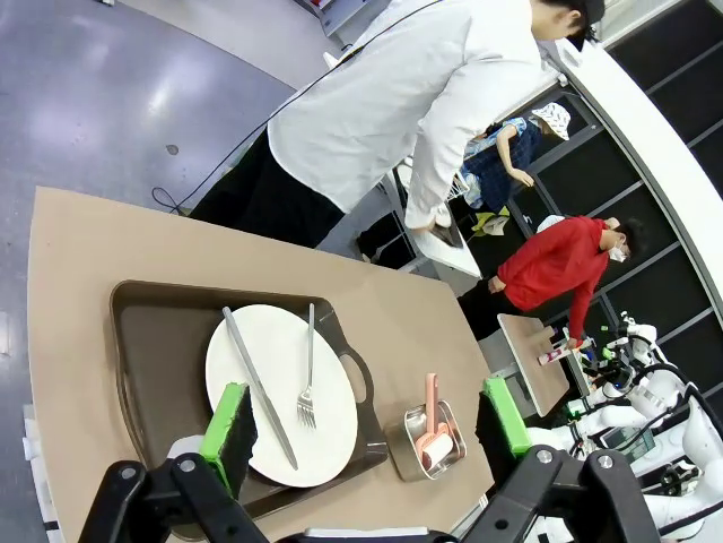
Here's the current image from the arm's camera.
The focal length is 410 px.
- From the camera, how far is the spot at x=281, y=274 in cm? Answer in a sentence.
- Relative to the camera, the spot at x=281, y=274 sits at a depth of 67.5 centimetres.
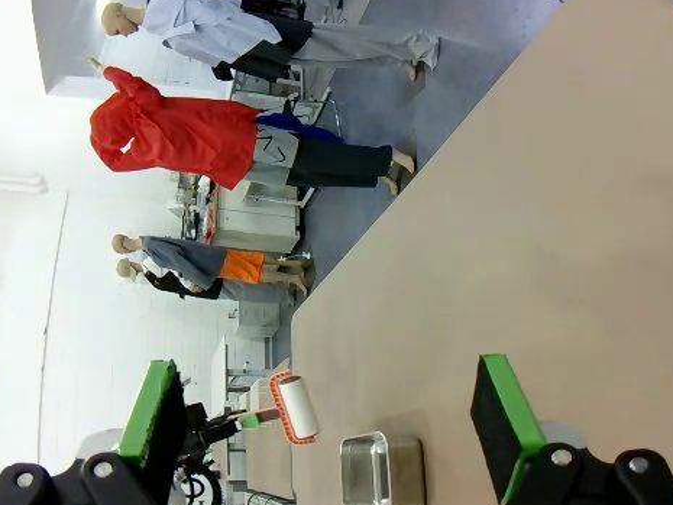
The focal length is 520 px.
- From the camera, how far is the spot at x=652, y=310 in cm? Answer in a sentence.
- Relative to the camera, the spot at x=652, y=310 sits at a depth of 34.8 centimetres.
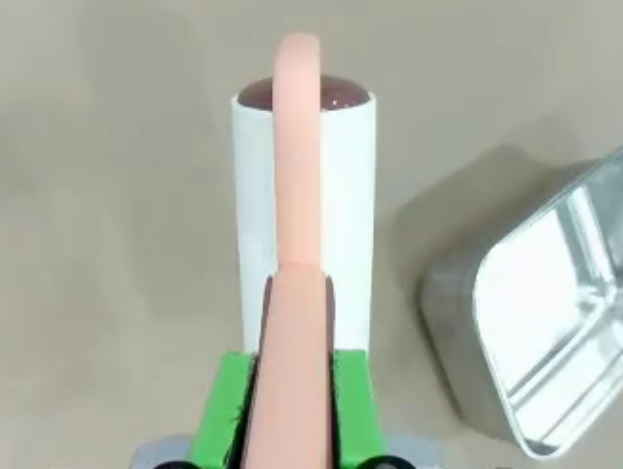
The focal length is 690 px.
- From the camera, how far is the spot at x=336, y=124 in cm? Answer in a sentence.
- Relative to the camera, the spot at x=336, y=124 sits at a depth of 18.9 centimetres.
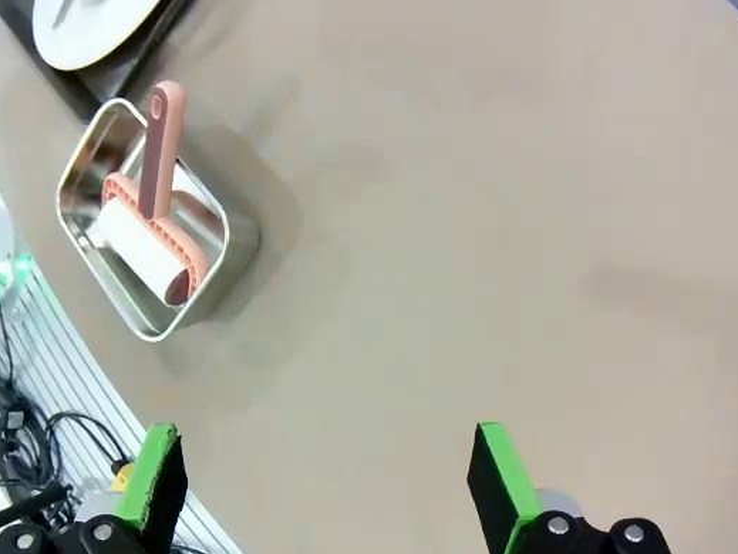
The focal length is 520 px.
- From the camera, how far is the spot at x=162, y=37 in cm? Answer in a sentence.
- Relative to the camera, the spot at x=162, y=37 sits at a depth of 42.0 centimetres.
